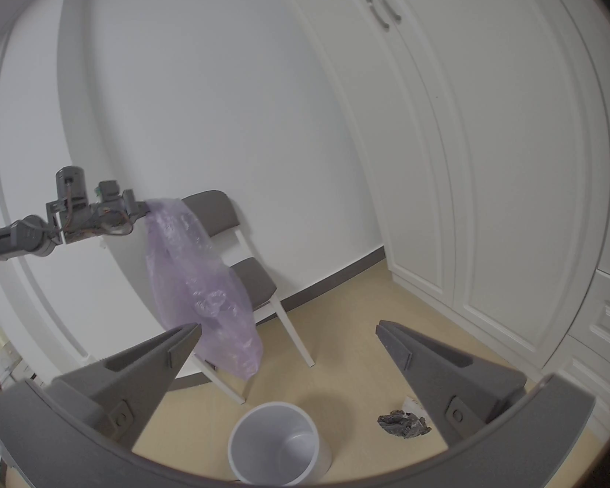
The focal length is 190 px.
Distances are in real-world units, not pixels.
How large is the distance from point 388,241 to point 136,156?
1263mm

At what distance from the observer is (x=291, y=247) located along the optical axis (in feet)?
3.27

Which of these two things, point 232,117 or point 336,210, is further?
point 336,210

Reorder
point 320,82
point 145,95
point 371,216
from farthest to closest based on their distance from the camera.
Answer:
point 371,216, point 320,82, point 145,95

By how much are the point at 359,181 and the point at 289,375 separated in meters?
1.02

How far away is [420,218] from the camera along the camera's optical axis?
0.61m

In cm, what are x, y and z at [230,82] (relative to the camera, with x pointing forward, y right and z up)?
(66.3, -33.4, 75.1)

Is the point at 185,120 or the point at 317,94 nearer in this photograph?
the point at 185,120

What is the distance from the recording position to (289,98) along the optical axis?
773 millimetres

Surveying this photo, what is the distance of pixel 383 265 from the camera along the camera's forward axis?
1171 mm

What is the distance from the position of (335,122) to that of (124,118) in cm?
106.8

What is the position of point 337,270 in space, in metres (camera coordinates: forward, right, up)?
(1.129, 0.194, -0.156)

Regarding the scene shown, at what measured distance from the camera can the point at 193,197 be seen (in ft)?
2.39

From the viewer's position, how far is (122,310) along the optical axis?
1.798ft

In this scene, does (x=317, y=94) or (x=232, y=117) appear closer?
(x=232, y=117)

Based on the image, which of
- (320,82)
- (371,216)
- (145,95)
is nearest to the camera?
(145,95)

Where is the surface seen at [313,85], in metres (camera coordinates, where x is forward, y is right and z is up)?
(0.786, 0.061, 0.802)

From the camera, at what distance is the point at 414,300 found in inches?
32.95

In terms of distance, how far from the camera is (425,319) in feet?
2.37

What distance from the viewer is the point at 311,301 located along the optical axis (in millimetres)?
1113

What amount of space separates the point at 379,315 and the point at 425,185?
0.60 m

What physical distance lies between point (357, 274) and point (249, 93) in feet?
3.83

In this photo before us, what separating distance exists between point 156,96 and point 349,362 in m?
1.45
